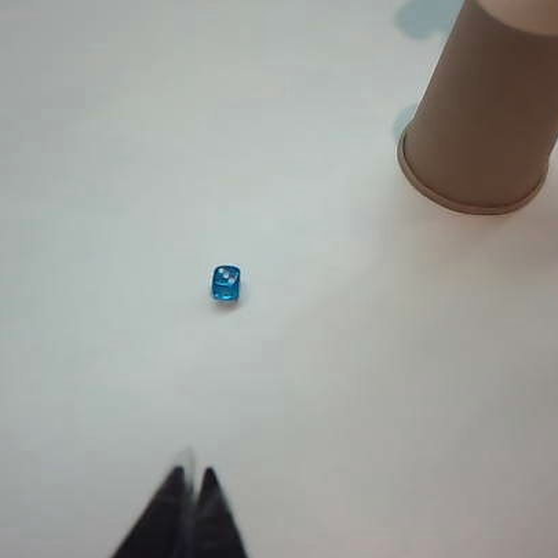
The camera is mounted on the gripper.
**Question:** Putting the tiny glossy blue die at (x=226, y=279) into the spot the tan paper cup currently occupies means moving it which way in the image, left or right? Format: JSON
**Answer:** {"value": "right"}

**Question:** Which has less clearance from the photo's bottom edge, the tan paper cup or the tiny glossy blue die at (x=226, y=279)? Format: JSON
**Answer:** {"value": "the tiny glossy blue die"}

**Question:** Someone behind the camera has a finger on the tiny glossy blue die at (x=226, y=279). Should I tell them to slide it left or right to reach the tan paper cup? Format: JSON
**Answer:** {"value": "right"}

